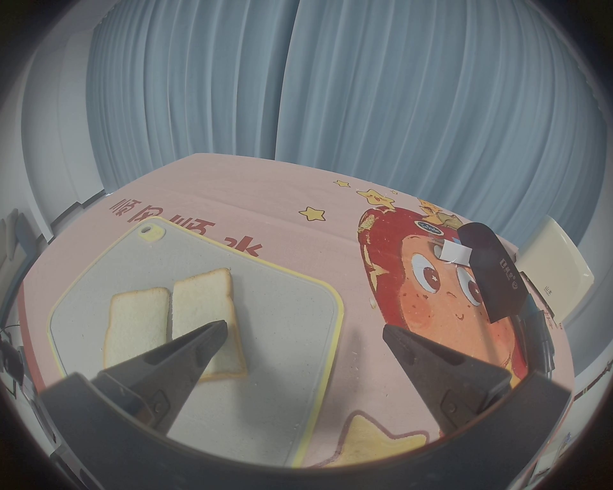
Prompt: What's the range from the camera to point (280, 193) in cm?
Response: About 26.1 cm.

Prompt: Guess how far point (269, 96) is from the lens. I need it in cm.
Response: Its depth is about 63.5 cm.

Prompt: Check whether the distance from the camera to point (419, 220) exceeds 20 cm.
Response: Yes

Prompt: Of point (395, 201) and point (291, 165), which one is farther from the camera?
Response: Probably point (291, 165).

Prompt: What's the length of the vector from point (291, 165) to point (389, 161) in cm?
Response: Roughly 60.9 cm in a straight line.

